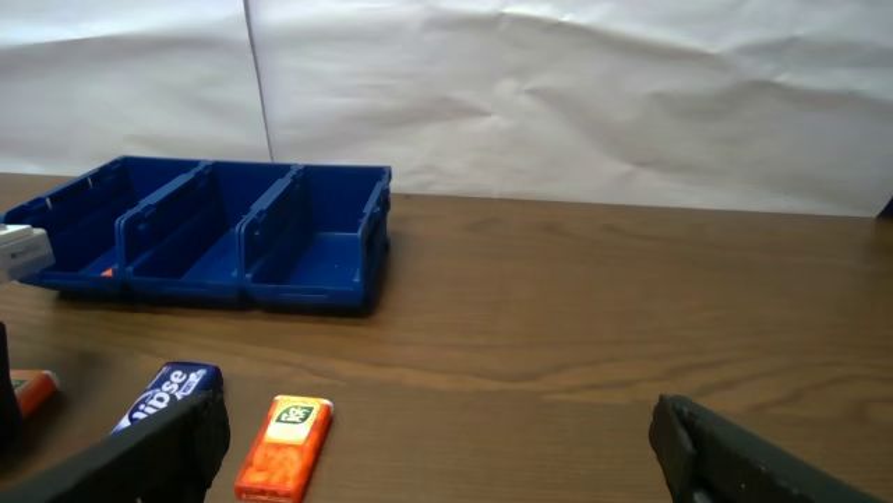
Using clock directions with 12 straight ahead, is the blue wrapper nearer 9 o'clock or 3 o'clock for someone behind the camera facing the same way?
A: 3 o'clock
B: 9 o'clock

B: 9 o'clock

Gripper's trailing side when heading for the blue wrapper, camera view: left or right?
A: left
B: right

B: right

Were the photo reflected across its vertical midline, where would the orange box seen at column 276, row 467 end up, left or right?
A: left
B: right

B: right

